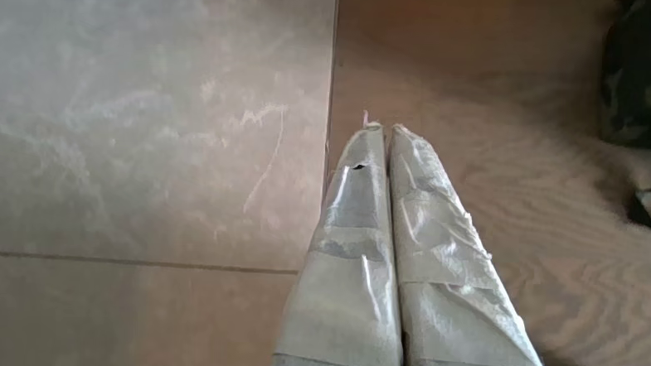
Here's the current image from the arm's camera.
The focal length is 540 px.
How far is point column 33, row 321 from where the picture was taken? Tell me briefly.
697 millimetres.
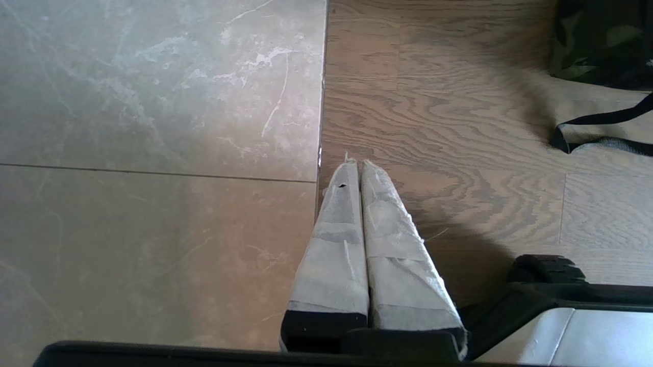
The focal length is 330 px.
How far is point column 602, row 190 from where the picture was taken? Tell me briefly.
588 millimetres.
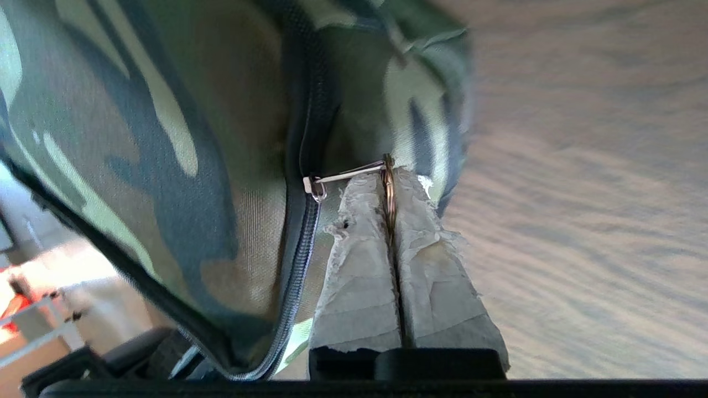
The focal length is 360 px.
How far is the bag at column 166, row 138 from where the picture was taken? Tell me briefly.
176 millimetres.
